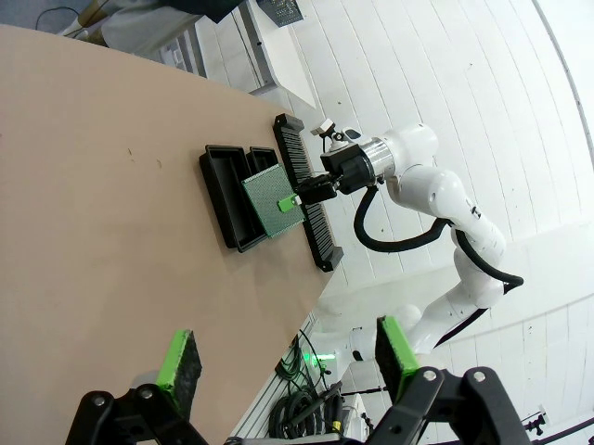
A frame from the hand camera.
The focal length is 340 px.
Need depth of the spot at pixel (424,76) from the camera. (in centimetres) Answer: about 187.9 cm
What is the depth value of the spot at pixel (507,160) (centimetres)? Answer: about 178.7 cm
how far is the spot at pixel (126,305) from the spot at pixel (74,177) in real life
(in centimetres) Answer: about 15.4 cm
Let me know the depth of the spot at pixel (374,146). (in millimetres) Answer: about 610 mm
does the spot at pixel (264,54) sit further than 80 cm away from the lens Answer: yes
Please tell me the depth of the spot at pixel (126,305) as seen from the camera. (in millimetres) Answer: about 337 mm
